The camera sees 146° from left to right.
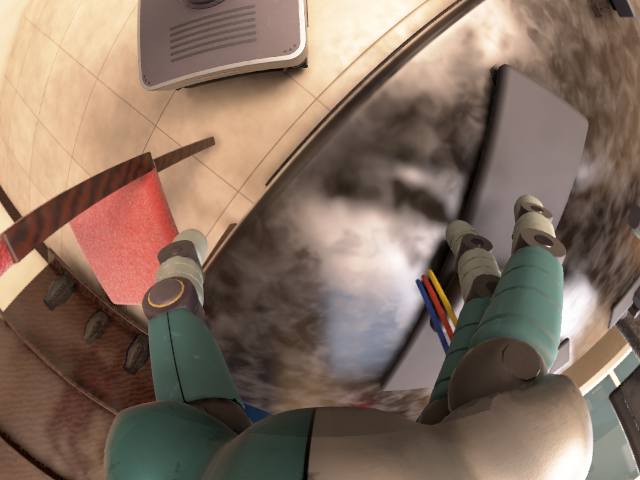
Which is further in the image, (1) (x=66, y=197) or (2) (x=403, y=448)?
(1) (x=66, y=197)

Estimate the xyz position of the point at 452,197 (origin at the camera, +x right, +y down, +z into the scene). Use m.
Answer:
(0.125, -0.040, 0.212)

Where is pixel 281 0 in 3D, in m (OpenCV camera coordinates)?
(-0.103, -0.639, 0.447)

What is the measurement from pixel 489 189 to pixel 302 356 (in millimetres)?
315

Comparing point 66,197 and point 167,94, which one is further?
point 167,94

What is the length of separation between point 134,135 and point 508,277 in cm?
131.7

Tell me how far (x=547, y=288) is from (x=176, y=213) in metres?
1.280

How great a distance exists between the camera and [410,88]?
0.544 ft

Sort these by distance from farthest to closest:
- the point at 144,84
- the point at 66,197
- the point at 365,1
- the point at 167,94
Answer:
1. the point at 167,94
2. the point at 365,1
3. the point at 144,84
4. the point at 66,197

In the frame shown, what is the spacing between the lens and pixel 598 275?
0.273m

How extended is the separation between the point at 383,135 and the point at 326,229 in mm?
98

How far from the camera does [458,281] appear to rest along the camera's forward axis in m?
0.216

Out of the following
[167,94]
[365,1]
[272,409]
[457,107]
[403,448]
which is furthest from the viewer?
[167,94]

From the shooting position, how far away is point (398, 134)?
0.611 ft

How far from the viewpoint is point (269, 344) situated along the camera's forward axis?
0.322 m

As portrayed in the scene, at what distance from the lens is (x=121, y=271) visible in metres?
0.639

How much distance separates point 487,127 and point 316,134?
157 mm

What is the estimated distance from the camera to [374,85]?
16.9cm

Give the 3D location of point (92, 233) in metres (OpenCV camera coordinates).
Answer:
(-0.725, -0.021, 0.567)

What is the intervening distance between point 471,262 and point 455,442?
0.136 meters

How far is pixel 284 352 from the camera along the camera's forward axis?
33.1 centimetres

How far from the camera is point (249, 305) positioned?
28.3 cm

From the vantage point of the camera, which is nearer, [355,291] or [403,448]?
[403,448]
